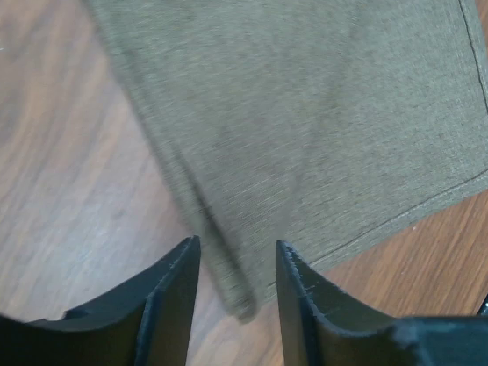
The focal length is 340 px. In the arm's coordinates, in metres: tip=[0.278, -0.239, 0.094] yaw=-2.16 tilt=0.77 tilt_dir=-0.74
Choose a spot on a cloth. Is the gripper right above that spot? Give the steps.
Cloth: pixel (317, 112)
Going straight down, the gripper lands at: (224, 218)
Gap right in the image ≈ 0.061 m
Gap up in the image ≈ 0.069 m
Image right, in the arm's axes = (cos(yaw), sin(yaw)) = (cos(-2.16), sin(-2.16)) = (-0.556, -0.831)
Image up, in the arm's axes = (-sin(yaw), cos(yaw)) = (0.831, -0.556)
Move = gap right × image right + gap up × image up = 0.061 × (-0.556, -0.831) + 0.069 × (0.831, -0.556) = (0.023, -0.089) m
New position = tip + move = (0.278, -0.239) + (0.023, -0.089) = (0.301, -0.328) m
Length of the move = √(0.023² + (-0.089)²) = 0.092 m
Lined up (within 0.02 m)? 0.092 ≥ 0.02, so no
